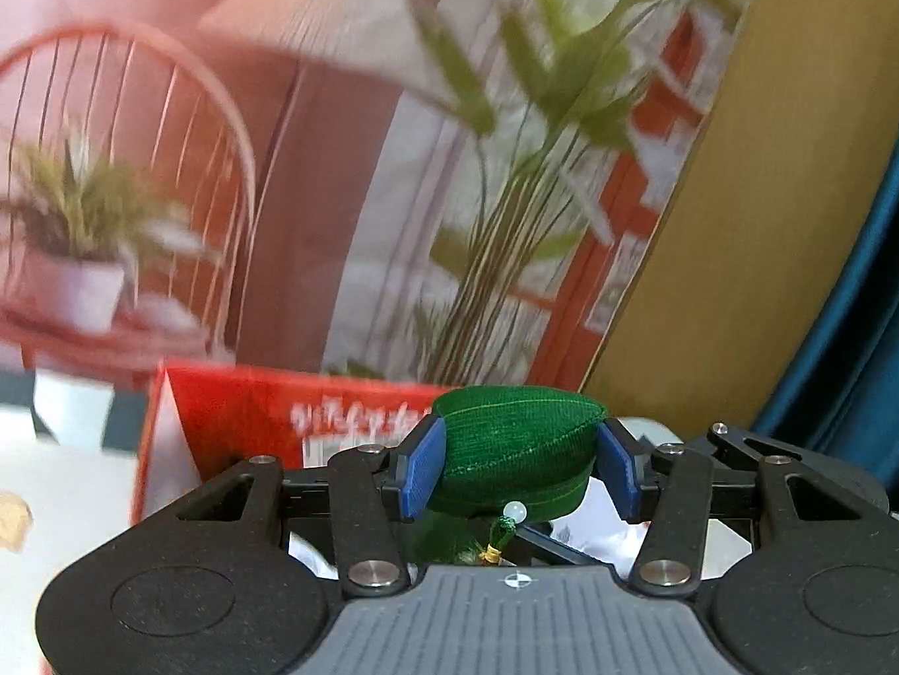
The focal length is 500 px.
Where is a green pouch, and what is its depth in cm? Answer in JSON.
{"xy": [515, 463], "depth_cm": 14.1}
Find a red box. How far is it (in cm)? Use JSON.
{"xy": [265, 426], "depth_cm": 30.2}
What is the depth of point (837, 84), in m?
0.566
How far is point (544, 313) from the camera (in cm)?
67.4
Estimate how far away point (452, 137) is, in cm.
51.7
